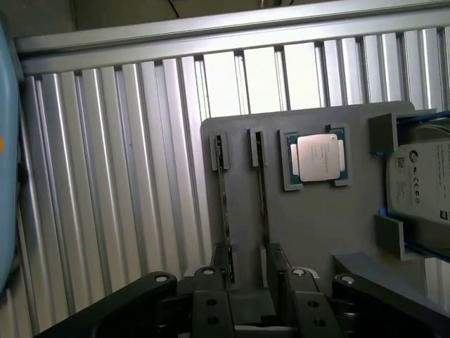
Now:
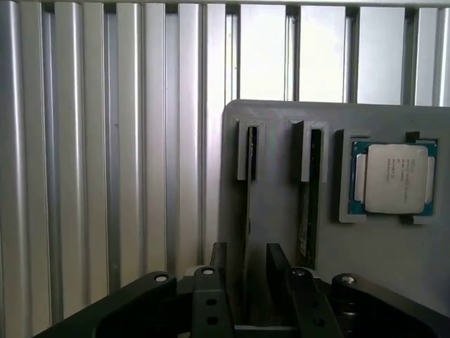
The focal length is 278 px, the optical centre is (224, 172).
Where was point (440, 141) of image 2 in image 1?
[345, 128]
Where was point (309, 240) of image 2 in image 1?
[265, 204]
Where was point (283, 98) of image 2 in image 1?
[240, 113]
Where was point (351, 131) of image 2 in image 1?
[284, 129]
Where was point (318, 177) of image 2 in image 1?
[262, 162]
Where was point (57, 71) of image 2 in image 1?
[88, 115]
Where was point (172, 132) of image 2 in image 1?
[169, 145]
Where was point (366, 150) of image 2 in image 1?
[296, 141]
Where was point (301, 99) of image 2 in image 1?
[251, 112]
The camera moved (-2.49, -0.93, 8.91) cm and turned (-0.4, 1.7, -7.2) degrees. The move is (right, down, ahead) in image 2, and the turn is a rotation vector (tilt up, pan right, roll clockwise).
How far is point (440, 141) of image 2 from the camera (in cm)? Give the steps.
In image 1: (345, 128)
Lens distortion: small
With the camera's turn undone = (345, 128) rotated by (0.4, -1.7, 7.2) degrees = (340, 141)
Disparity in x = 340 - 440 = -100 px
Pixels from centre = 340 - 224 = 116 px
Depth = (focal length * move right - pixels from centre * move ahead) / disparity = (278 * (-2.49) - 116 * 8.91) / (-100) = (-692.22 - 1033.56) / (-100) = -1725.78 / (-100) = 17.3 cm
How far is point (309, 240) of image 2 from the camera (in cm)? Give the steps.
In image 1: (265, 204)
Lens distortion: small
With the camera's turn undone = (265, 204) rotated by (0.4, -1.7, 7.2) degrees = (252, 206)
Disparity in x = 252 - 309 = -57 px
Pixels from centre = 252 - 224 = 28 px
Depth = (focal length * move right - pixels from centre * move ahead) / disparity = (278 * (-2.49) - 28 * 8.91) / (-57) = (-692.22 - 249.48) / (-57) = -941.7 / (-57) = 16.5 cm
